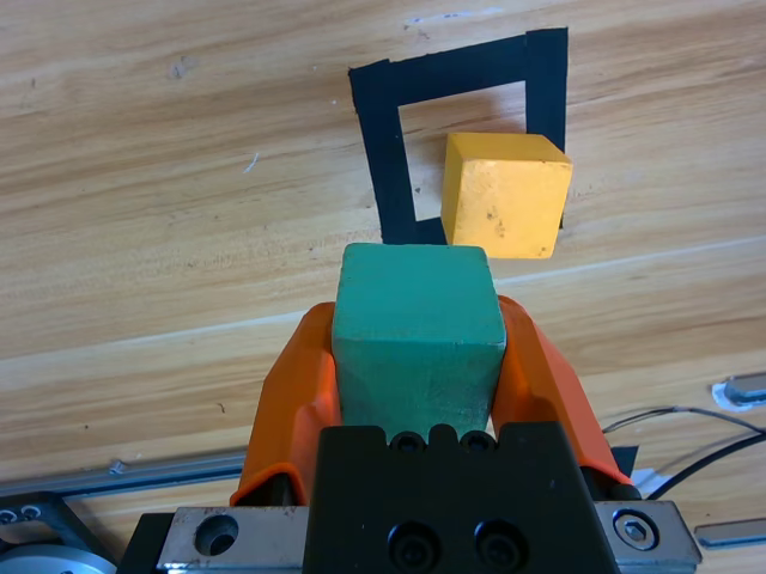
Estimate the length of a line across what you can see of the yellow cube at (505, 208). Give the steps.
Actual size ≈ 5.1 cm
Endpoints: (502, 257), (510, 134)
Size in the image = √((510 - 502)² + (257 - 134)²) = 123 px
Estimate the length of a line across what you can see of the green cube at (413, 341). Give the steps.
Actual size ≈ 4.0 cm
Endpoints: (331, 340), (505, 344)
Size in the image = √((505 - 331)² + (344 - 340)²) = 174 px
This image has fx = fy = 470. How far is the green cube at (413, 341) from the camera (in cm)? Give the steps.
Distance = focal length × actual size / size in the image = 470 × 4.0 / 174 = 10.8 cm
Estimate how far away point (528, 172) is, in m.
0.168
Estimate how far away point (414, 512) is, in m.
0.066
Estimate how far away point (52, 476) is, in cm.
37.3
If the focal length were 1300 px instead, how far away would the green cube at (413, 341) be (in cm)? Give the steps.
Distance = focal length × actual size / size in the image = 1300 × 4.0 / 174 = 29.9 cm
